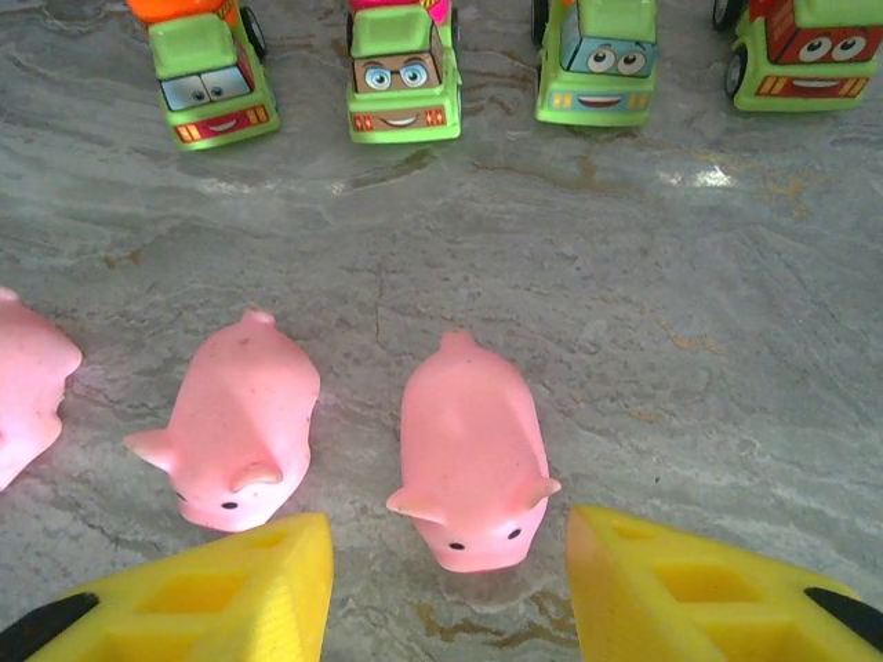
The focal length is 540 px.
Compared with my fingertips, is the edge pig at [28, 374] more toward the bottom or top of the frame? top
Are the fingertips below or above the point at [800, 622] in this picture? above
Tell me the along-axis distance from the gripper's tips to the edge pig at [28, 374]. approx. 4.2 cm
